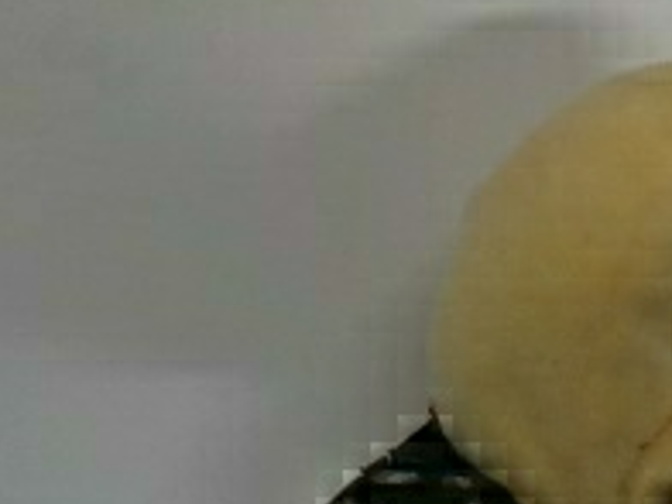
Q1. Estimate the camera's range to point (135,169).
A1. 0.197 metres.

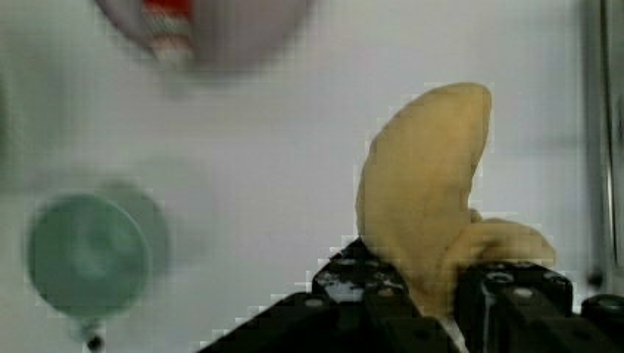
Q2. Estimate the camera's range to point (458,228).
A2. 0.153 metres.

